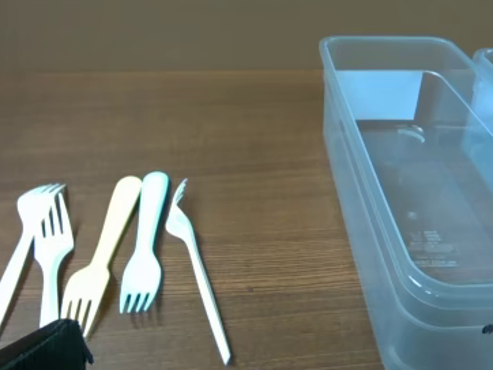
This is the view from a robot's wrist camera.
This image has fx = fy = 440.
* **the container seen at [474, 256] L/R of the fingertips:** Right.
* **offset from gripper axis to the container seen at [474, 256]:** 13.5 cm right, 12.5 cm down.
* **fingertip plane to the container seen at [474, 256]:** 20.7 cm.
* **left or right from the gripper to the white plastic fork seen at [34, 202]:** Left.
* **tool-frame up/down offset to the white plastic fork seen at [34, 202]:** 9.5 cm down.
